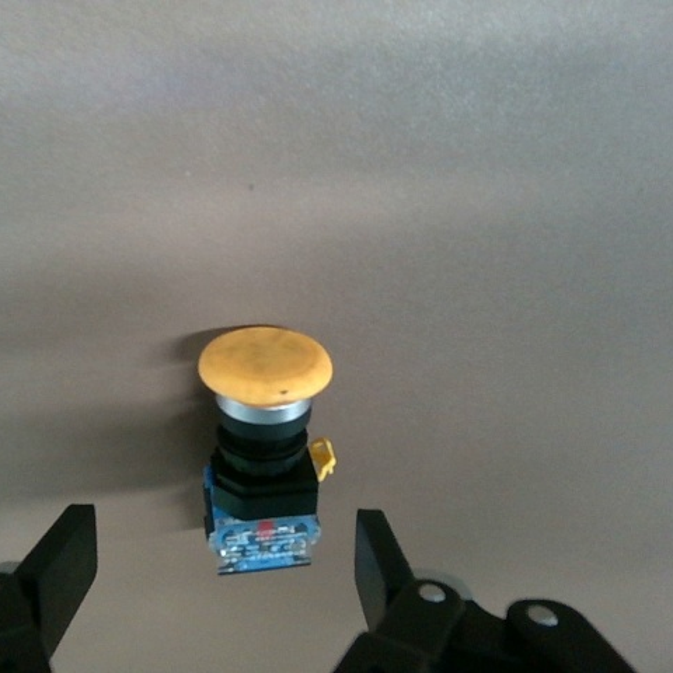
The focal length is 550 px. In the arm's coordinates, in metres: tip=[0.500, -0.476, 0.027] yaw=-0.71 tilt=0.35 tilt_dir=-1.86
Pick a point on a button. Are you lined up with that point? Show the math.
Button: at (261, 450)
Going straight down, the gripper lands at: (223, 530)
Offset right in the image ≈ 0.013 m
Offset up in the image ≈ 0.030 m
Image right, in the arm's axes = (cos(yaw), sin(yaw)) = (cos(-0.71), sin(-0.71)) = (0.758, -0.652)
Image up, in the arm's axes = (-sin(yaw), cos(yaw)) = (0.652, 0.758)
Move = offset right × image right + offset up × image up = 0.013 × (0.758, -0.652) + 0.030 × (0.652, 0.758) = (0.029, 0.014) m
New position = tip + move = (0.500, -0.476) + (0.029, 0.014) = (0.529, -0.462) m
Distance to move = √(0.029² + 0.014²) = 0.032 m
Lined up (within 0.02 m)? 0.032 ≥ 0.02, so no
